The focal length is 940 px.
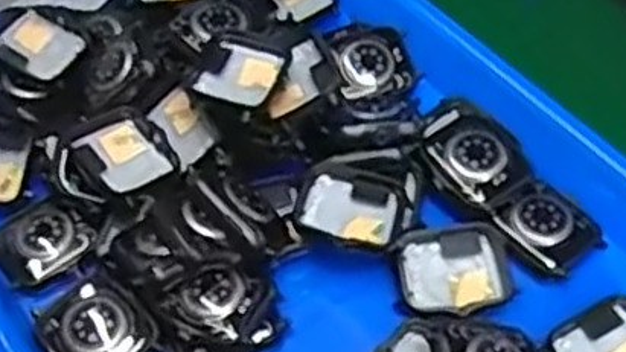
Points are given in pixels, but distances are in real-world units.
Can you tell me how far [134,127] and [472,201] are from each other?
147mm

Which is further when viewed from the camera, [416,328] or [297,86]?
[297,86]

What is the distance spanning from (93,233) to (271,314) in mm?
85

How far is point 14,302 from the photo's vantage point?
374mm

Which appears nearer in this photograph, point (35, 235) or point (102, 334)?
point (102, 334)

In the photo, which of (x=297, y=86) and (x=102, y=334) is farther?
(x=297, y=86)

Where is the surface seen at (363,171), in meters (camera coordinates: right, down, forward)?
(0.021, -0.002, 0.402)

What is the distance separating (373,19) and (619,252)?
164 millimetres

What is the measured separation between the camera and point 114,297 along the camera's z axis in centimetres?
36.3

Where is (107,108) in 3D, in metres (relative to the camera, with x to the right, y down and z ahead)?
(-0.090, -0.029, 0.408)

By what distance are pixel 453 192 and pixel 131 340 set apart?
0.146 metres

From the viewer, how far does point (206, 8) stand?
0.430 m

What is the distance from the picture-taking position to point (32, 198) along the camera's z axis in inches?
15.84

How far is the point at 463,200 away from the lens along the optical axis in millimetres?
398

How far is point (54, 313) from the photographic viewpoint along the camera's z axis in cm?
35.9

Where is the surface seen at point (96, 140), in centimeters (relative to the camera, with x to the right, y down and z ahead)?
(-9.2, -1.5, 39.8)

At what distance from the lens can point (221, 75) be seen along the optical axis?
39.9 cm

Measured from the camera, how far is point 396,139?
40.4 cm

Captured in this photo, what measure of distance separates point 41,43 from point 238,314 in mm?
178

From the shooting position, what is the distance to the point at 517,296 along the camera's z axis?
37.7 cm
